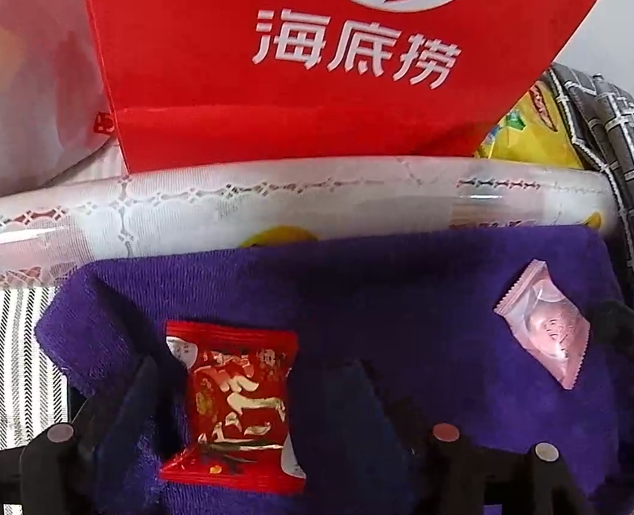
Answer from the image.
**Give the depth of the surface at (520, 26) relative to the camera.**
132 mm.

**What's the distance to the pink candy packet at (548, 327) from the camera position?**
186 mm.

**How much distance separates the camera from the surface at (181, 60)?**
130 mm.

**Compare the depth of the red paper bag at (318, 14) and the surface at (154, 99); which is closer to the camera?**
The red paper bag at (318, 14).

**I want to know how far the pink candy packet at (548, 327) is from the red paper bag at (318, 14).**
200 mm.

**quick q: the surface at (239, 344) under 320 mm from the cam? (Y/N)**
Y.

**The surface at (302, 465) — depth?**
137 mm.

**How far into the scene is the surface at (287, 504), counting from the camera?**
128 mm.

